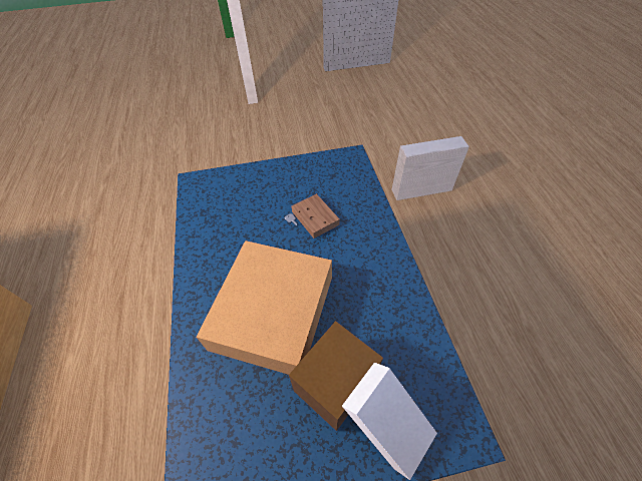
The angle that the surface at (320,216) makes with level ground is 1 degree.
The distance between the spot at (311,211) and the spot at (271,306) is 30.5cm.
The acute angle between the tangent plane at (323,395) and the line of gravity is 90 degrees.
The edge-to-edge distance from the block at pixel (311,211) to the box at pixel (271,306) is 9.9cm.
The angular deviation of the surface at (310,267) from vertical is 90 degrees.
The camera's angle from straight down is 37 degrees.
